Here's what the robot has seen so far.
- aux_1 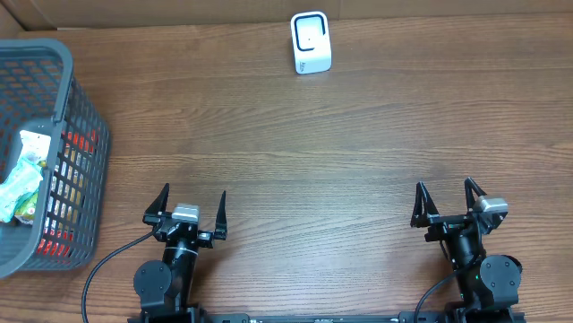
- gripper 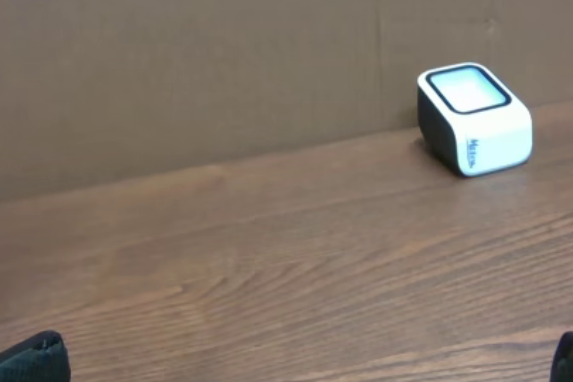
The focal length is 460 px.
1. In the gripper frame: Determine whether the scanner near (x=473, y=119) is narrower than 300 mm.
yes
